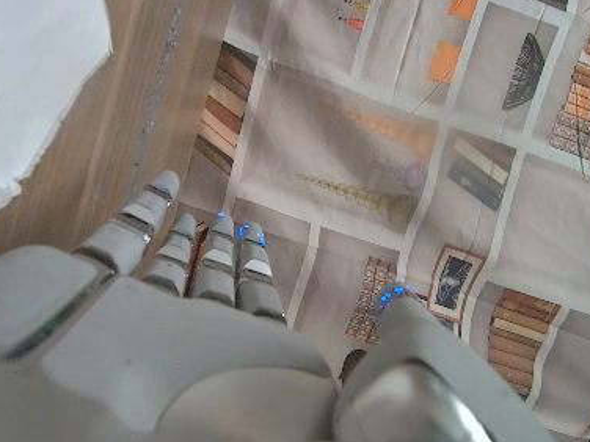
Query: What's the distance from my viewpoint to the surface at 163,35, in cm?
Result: The depth is 25.3 cm.
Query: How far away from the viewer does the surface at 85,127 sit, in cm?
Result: Approximately 17.5 cm.
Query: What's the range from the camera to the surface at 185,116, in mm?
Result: Roughly 408 mm.
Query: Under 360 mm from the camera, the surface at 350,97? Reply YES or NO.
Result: NO
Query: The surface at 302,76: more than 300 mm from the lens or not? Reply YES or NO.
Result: YES
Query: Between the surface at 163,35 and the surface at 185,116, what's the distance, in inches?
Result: Somewhere around 6.2 in.
